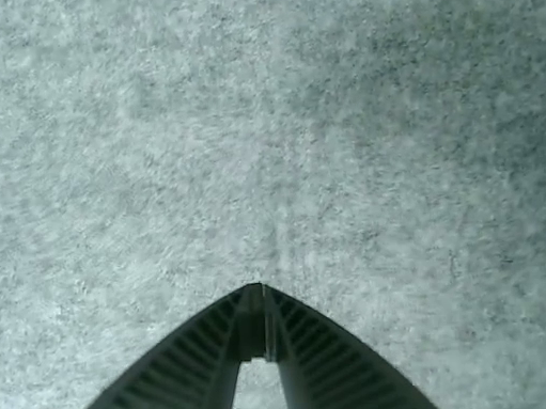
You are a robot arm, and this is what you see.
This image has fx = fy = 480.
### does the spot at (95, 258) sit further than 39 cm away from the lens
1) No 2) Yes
1

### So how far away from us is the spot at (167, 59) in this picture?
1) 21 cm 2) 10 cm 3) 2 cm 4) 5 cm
1

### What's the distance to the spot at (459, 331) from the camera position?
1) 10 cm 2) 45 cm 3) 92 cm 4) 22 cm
4

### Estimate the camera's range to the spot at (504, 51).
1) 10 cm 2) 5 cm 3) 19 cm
3

